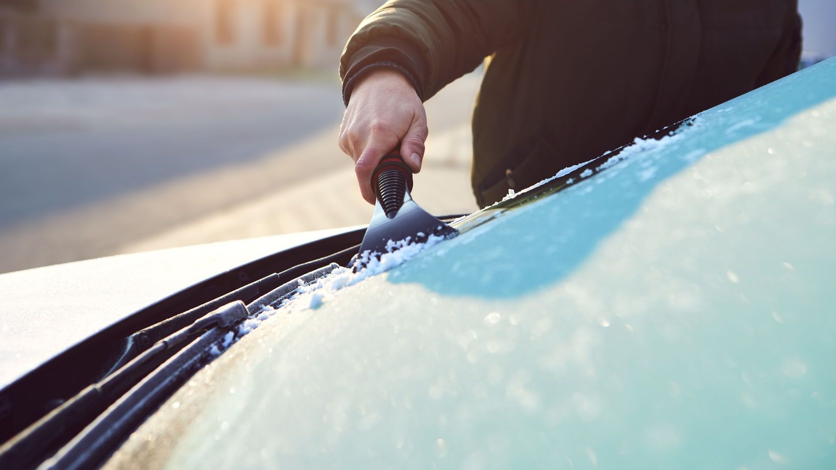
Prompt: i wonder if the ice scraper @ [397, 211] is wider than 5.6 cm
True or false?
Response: true

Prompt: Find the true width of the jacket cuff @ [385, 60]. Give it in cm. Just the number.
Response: 9.2

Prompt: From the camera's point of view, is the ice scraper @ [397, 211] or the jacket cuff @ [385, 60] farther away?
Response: jacket cuff

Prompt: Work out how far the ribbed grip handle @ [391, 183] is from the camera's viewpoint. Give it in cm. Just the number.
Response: 91.5

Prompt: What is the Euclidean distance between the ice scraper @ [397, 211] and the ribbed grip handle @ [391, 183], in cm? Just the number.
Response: 3.8

